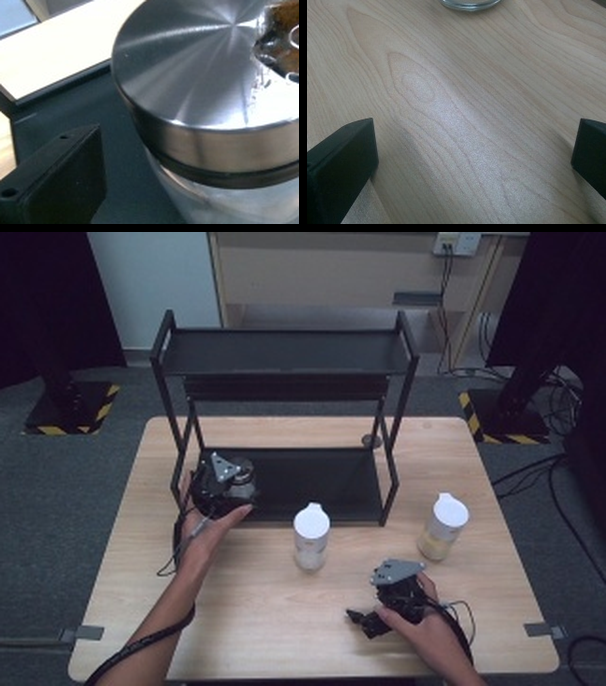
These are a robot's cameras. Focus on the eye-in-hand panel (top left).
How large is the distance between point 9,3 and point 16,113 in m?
1.679

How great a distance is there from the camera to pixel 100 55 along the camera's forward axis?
0.938 ft

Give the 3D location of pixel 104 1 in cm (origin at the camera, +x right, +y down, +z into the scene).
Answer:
(-4.4, -11.4, 34.2)

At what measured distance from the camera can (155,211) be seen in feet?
0.606

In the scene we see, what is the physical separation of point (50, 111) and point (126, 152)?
0.251ft

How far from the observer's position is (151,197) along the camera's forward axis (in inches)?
7.53

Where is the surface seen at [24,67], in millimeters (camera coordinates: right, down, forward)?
(-111, -40, 309)

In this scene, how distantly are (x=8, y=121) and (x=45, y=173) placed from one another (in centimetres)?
21.1

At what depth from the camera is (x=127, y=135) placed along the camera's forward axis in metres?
0.226

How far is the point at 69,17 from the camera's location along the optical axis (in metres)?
0.341

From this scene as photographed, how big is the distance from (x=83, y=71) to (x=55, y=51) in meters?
0.059

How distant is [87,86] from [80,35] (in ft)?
0.244

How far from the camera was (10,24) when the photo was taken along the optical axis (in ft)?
5.897

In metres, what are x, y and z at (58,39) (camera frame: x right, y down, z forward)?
(-0.084, -0.069, 0.322)

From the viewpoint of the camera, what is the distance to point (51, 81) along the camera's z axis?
284mm

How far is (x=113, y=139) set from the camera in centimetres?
22.7

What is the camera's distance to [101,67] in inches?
10.45
